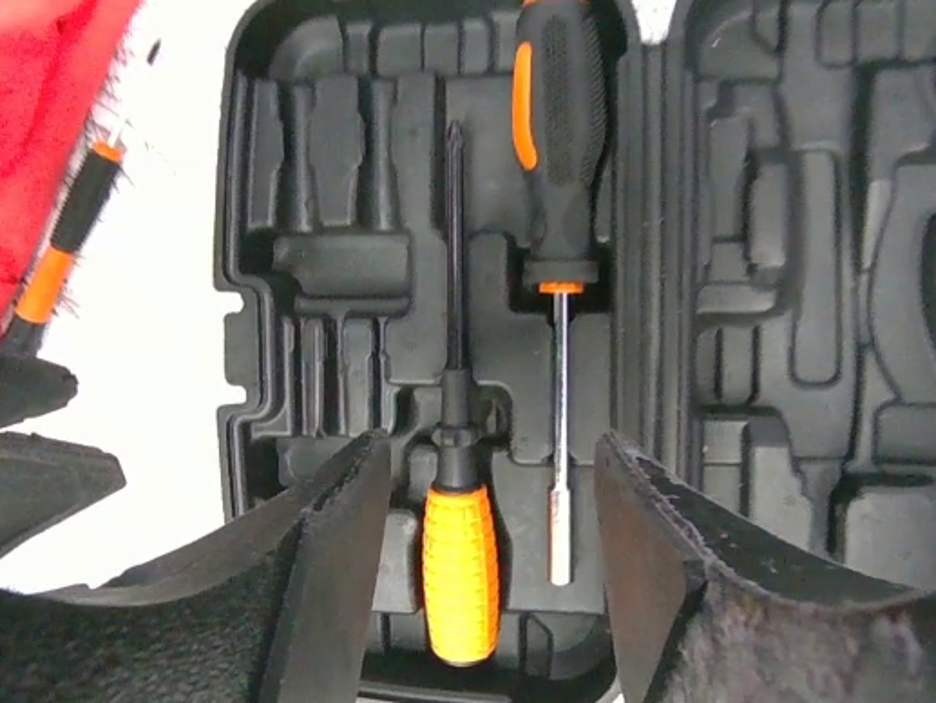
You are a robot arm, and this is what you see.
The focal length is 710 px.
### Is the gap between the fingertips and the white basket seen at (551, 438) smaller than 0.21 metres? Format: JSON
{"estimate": null}

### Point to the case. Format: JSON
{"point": [315, 153]}

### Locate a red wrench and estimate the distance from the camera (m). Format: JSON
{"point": null, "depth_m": null}

